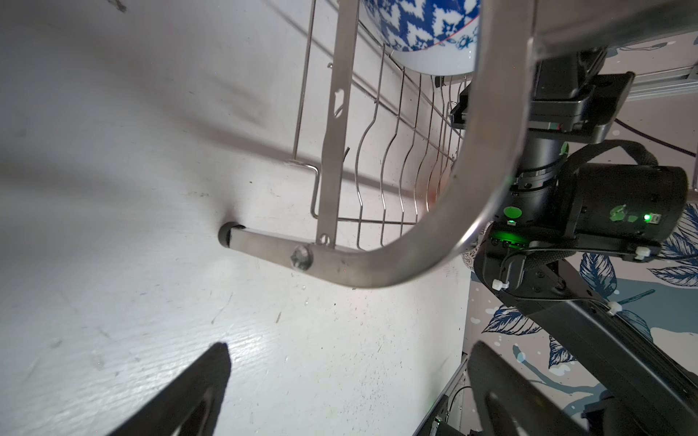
Looking at this photo, what's the depth of the spot at pixel (510, 243)? Give it in inches. Just the number.
=> 10
camera distance: the spot at pixel (541, 413) less than the spot at pixel (112, 123)?
=> yes
Give an estimate of the distance between the spot at pixel (99, 405) and the spot at pixel (112, 123). Give it in inches. Just the number.
=> 5
